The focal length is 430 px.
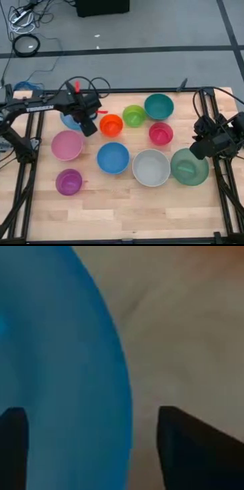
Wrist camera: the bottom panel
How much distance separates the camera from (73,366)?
0.18 m

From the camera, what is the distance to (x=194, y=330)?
0.621ft

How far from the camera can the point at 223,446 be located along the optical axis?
8.6 centimetres

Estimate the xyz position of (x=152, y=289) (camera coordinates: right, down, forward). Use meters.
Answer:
(0.012, -0.033, 0.185)

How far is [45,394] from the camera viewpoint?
190 millimetres

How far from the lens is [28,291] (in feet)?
0.59

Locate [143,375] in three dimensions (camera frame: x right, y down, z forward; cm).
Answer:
(0.8, 0.3, 19.4)

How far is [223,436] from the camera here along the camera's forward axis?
0.305 feet

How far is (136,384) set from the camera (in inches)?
7.66

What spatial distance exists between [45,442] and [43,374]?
0.097 feet

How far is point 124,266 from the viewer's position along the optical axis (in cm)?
18.2

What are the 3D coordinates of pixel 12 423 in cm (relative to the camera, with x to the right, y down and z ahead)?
(-2.4, 1.2, 9.2)

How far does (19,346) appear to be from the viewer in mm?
188
